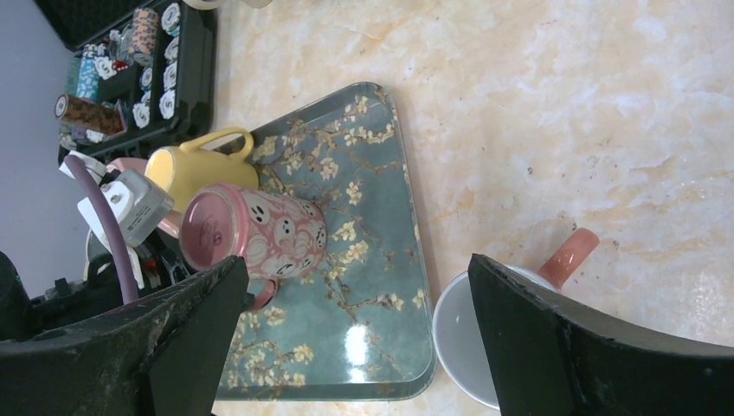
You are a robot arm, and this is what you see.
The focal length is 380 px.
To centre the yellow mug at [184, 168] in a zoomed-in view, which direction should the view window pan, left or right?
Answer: left
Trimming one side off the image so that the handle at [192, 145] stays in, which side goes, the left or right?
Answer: right
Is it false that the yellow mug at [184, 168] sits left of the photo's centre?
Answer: no
